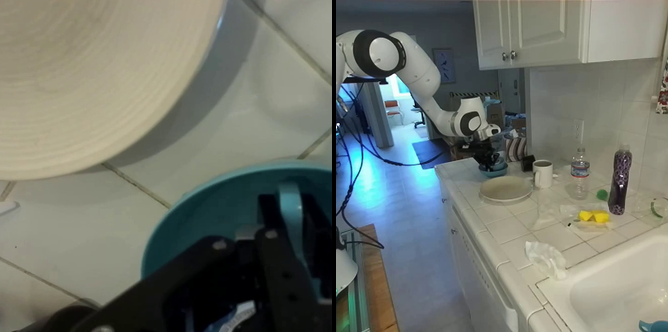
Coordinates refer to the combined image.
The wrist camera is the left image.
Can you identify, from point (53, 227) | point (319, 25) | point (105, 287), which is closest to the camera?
point (319, 25)

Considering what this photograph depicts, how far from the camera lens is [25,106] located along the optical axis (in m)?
0.183

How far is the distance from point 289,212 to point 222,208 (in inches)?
1.82

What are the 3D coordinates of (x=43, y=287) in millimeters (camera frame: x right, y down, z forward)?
(-86, 87, 276)

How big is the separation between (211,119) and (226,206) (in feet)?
0.146

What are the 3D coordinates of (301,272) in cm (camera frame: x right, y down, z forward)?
(3.6, 2.9, 9.4)

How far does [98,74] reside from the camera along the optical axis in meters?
0.169

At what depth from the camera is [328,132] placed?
6.89 inches

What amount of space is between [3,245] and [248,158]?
17.3 cm

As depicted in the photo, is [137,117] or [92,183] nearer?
[137,117]

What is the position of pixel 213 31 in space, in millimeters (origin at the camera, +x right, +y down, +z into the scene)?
(18, -50, 138)

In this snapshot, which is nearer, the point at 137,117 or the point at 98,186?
the point at 137,117

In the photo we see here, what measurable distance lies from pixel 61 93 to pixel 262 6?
0.319 ft

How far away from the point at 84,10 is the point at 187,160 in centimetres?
8.5

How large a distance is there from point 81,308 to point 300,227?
18.5 centimetres

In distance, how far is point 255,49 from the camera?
0.536ft

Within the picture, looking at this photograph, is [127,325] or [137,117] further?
[137,117]

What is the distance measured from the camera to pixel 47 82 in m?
0.178

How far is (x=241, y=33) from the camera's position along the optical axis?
16.1 centimetres

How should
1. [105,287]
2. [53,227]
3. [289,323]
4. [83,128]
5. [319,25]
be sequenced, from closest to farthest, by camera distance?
[289,323] → [319,25] → [83,128] → [53,227] → [105,287]

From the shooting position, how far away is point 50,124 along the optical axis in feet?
0.592

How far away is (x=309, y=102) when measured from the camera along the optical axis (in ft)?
0.557

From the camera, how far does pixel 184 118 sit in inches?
7.36
